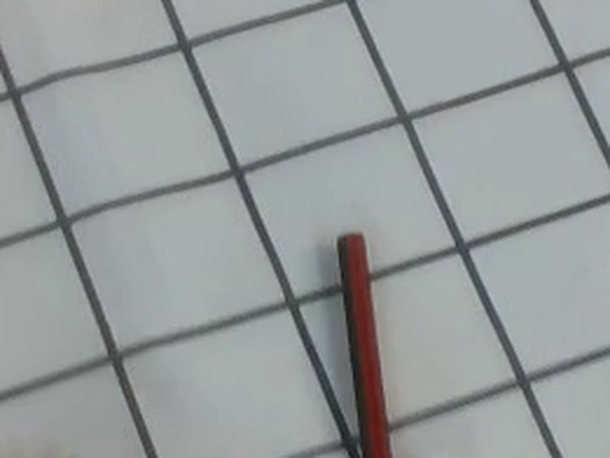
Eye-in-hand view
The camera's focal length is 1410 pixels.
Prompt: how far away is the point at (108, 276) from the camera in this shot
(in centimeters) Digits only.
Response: 35.6

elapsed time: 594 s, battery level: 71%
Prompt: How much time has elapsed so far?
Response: The elapsed time is 594 s.

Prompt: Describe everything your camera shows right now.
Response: I see a white surface crossed by dark grey lines that form a slanted grid. A slim red and black stick that looks like a pencil extends up from the bottom edge, a little right of the middle. The rest of the surface looks mostly clear, apart from a blurry pale brownish patch at the bottom left corner.

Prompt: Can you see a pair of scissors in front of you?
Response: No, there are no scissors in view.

